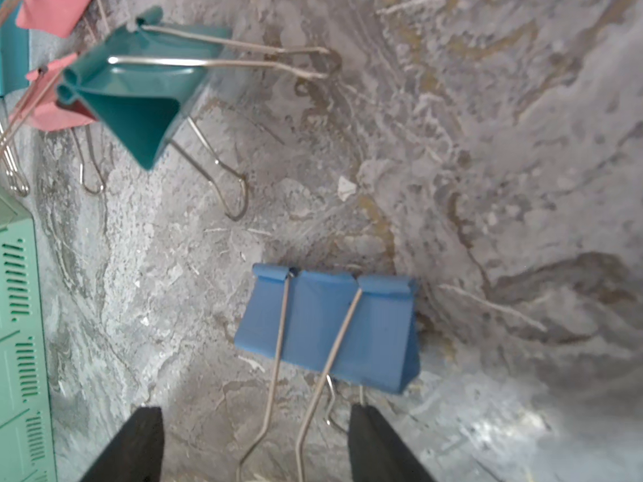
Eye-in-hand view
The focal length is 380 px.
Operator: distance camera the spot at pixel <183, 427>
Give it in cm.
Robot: 19.4 cm
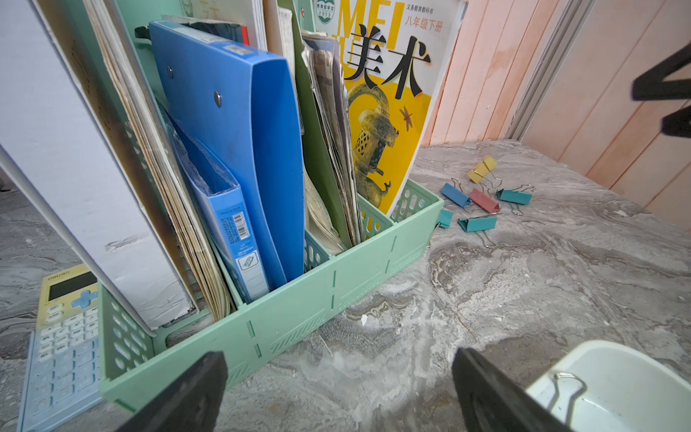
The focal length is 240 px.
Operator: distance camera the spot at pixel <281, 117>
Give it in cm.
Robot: 14.3 cm
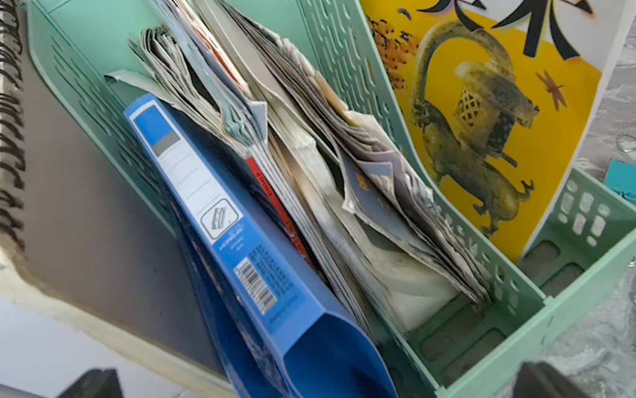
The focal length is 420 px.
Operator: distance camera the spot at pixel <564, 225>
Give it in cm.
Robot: 33.2 cm
